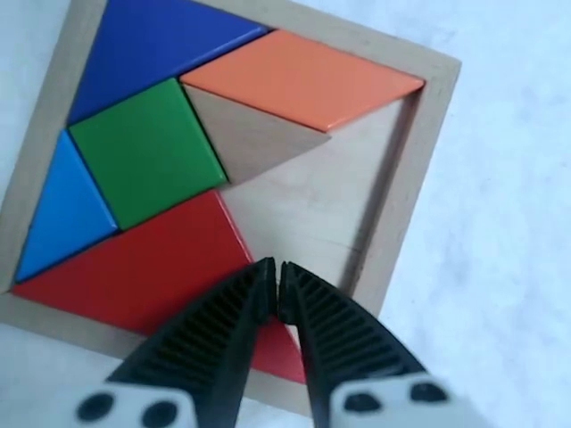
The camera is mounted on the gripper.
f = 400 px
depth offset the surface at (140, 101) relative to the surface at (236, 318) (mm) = 32
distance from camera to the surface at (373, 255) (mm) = 142
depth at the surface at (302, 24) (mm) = 142
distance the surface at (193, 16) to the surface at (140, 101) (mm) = 35
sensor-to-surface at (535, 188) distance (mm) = 151
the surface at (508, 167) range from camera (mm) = 151
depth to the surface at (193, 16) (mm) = 140
